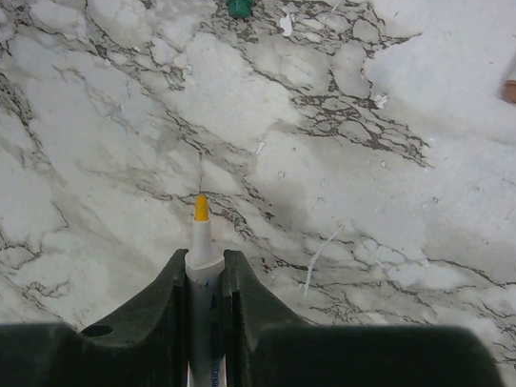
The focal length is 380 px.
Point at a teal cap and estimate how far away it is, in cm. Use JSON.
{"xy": [240, 4], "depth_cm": 16.6}
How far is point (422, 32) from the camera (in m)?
0.163
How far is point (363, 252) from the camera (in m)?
0.188
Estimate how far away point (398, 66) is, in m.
0.167
